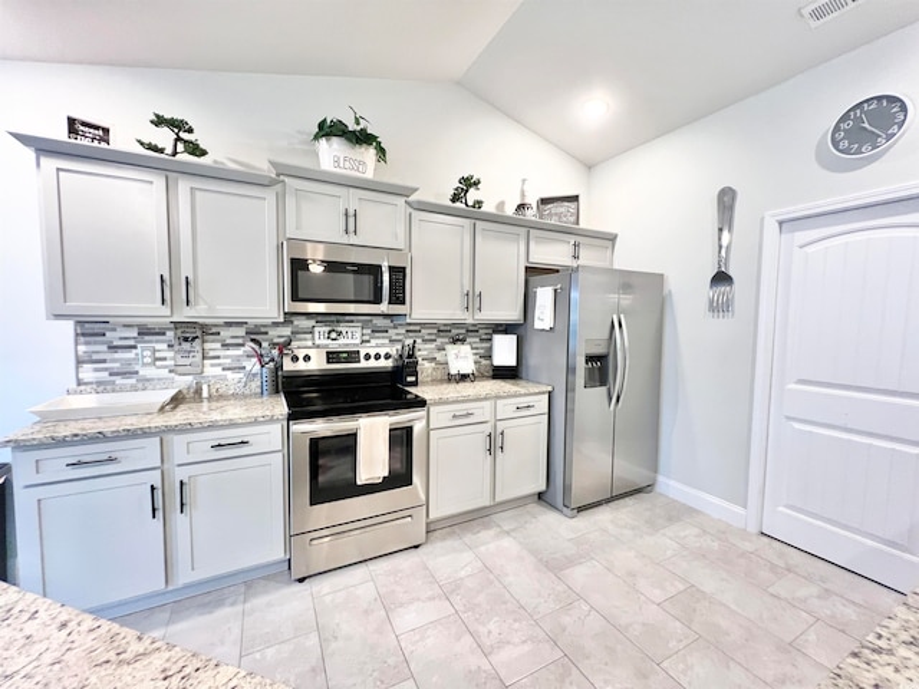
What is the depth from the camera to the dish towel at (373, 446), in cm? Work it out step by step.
Edge pixels: (373, 417), (372, 483)
True size across the view ≈ 37.5 cm
Apparent size = √((373 - 372)² + (483 - 417)²) = 66 px
Focal length ≈ 380 px
Distance from the camera = focal length · true size / apparent size = 380 · 37.5 / 66 = 215.9 cm
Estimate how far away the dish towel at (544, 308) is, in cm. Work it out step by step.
Edge pixels: (545, 286), (543, 330)
True size across the view ≈ 33.2 cm
Apparent size = √((545 - 543)² + (330 - 286)²) = 44 px
Distance from the camera = focal length · true size / apparent size = 380 · 33.2 / 44 = 286.7 cm
